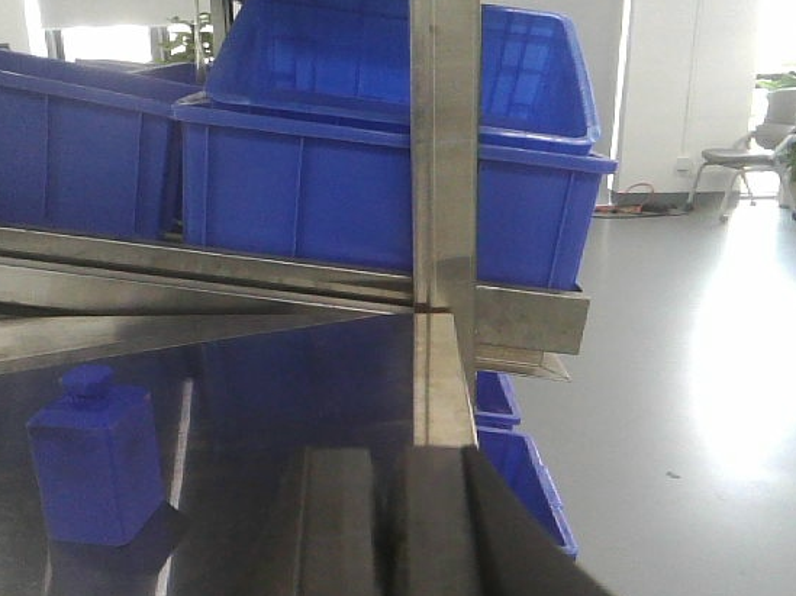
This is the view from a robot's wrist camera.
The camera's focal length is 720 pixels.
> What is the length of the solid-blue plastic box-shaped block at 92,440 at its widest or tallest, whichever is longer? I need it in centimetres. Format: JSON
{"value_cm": 9.2}
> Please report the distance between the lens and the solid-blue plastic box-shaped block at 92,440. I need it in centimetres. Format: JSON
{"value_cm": 34.9}
